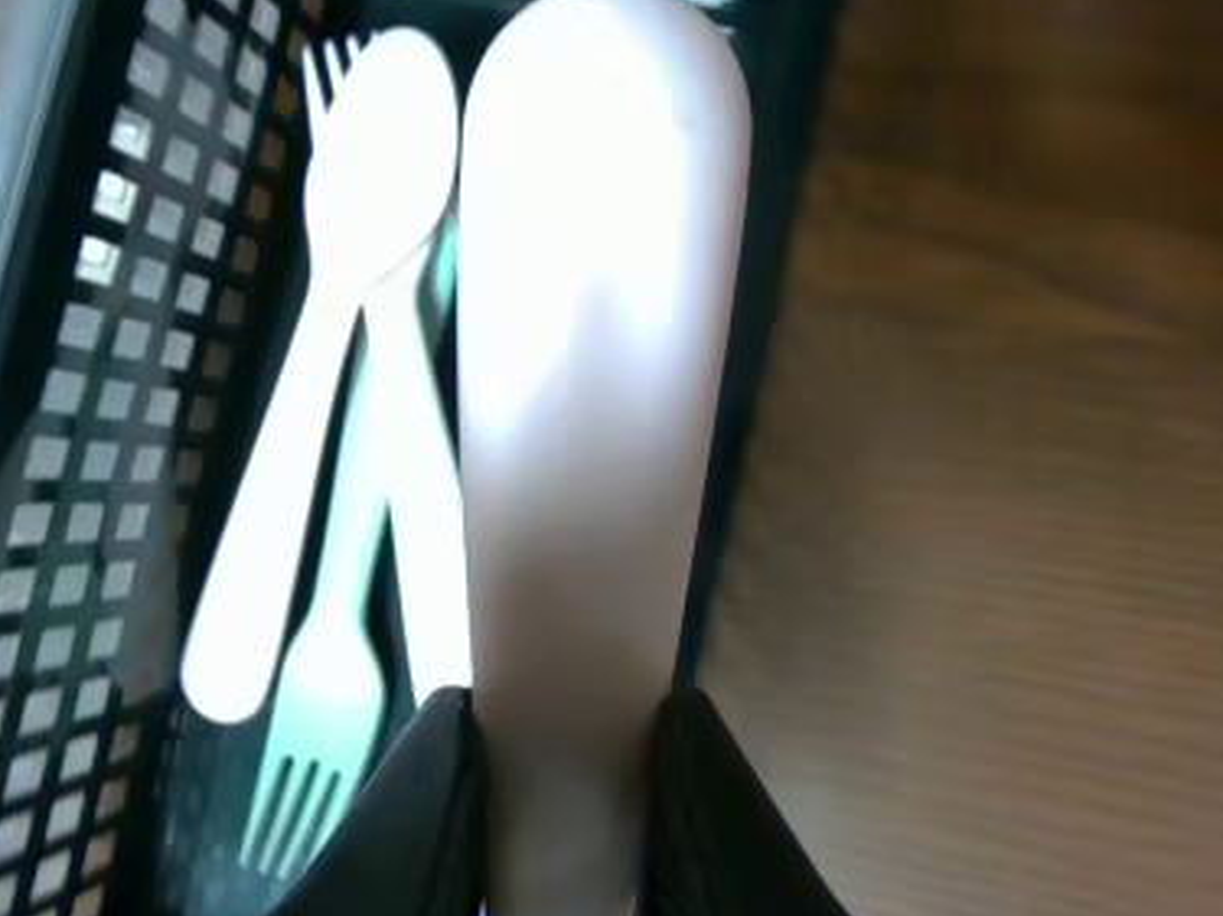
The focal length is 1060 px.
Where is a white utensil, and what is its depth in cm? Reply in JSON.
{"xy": [383, 161], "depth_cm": 23.2}
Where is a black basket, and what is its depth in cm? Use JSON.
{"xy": [63, 790], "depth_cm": 21.9}
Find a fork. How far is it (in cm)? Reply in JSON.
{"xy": [331, 682], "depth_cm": 24.4}
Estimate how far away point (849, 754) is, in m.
0.226
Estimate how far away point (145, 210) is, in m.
0.202
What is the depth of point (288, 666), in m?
0.246
